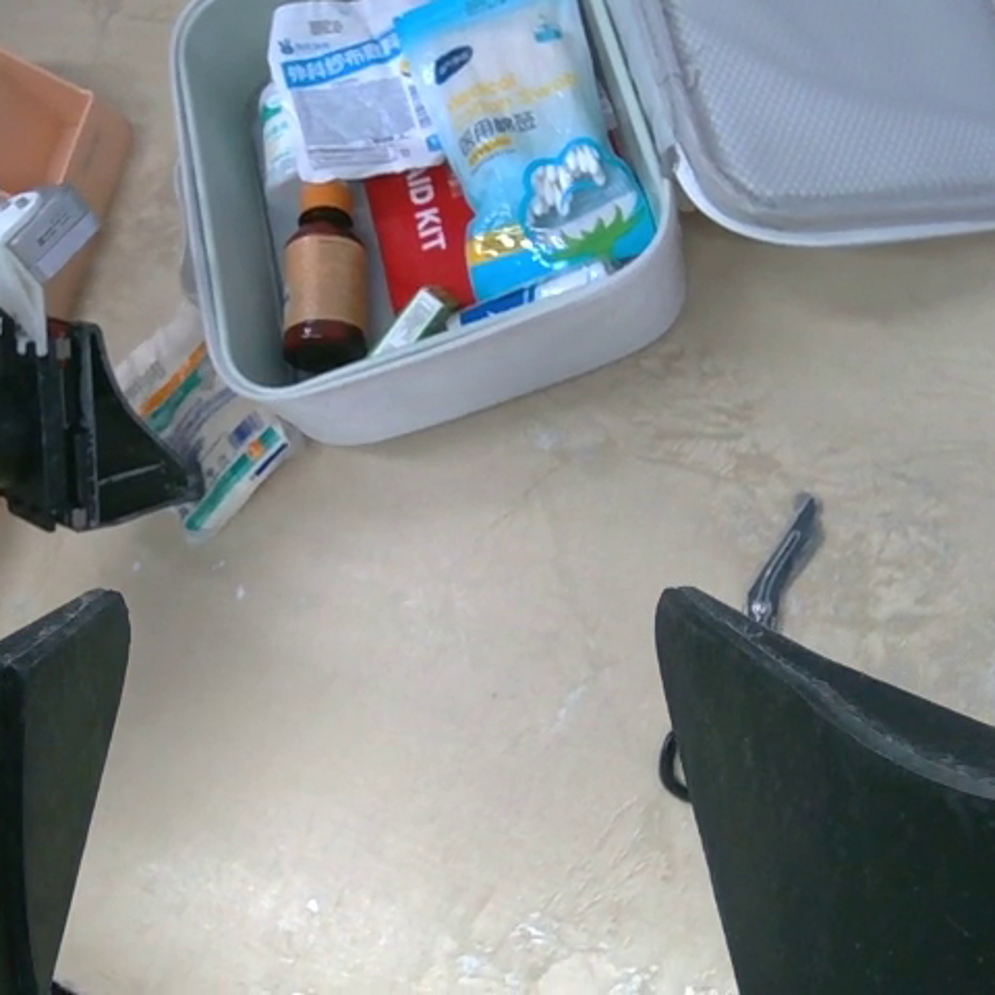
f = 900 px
Prompt: From where this photo was taken, how far away is the brown bottle?
[a] 0.960 meters
[b] 1.972 meters
[c] 0.467 meters
[d] 4.054 meters
Response: c

Prompt: Is the brown bottle on the left or right of the gripper as seen in the photo?
[a] left
[b] right
Response: a

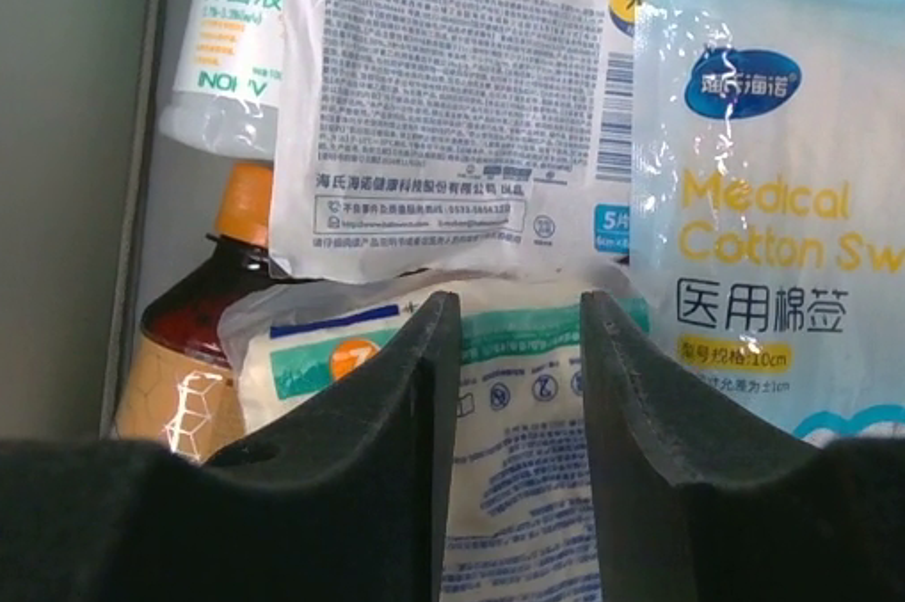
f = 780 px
Prompt: From where this photo was taken, how far away is the brown bottle?
[a] 0.290 meters
[b] 0.559 meters
[c] 0.150 meters
[d] 1.078 meters
Response: c

Prompt: Is the brown bottle on the left or right of the gripper as seen in the photo?
[a] right
[b] left
Response: b

